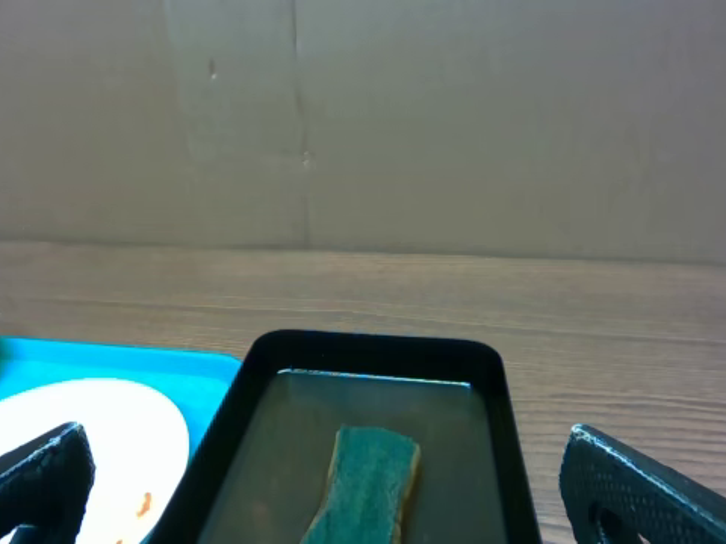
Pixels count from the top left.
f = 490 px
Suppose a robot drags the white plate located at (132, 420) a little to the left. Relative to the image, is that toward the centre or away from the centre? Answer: away from the centre
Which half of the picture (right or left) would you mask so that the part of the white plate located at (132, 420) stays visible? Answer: right
